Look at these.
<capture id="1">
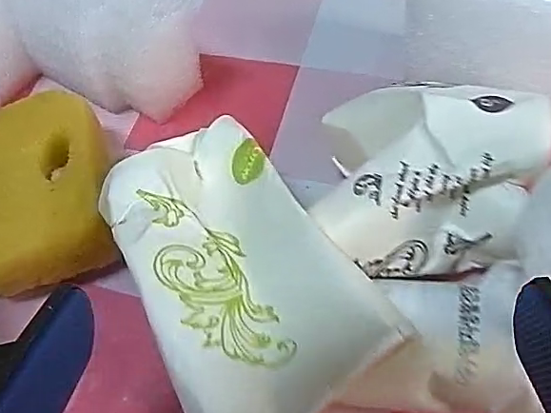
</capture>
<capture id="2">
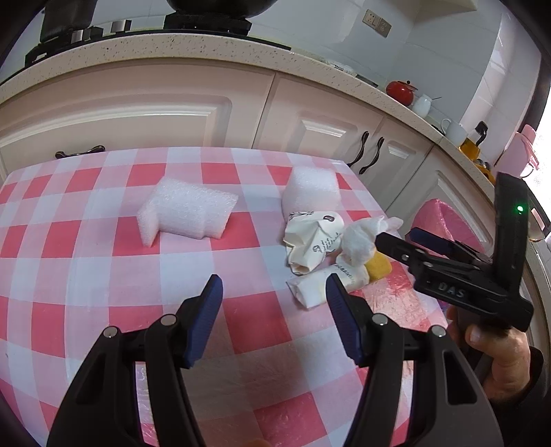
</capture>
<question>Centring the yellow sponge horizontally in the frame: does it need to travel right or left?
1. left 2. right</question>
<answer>1</answer>
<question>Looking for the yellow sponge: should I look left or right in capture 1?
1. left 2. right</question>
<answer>1</answer>
